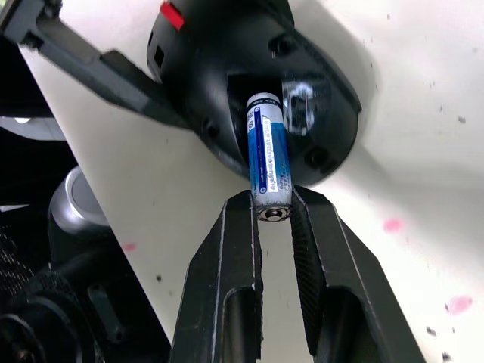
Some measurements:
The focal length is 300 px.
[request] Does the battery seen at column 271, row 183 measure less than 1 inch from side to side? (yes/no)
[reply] yes
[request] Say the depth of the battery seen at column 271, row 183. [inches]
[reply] 3.7 inches
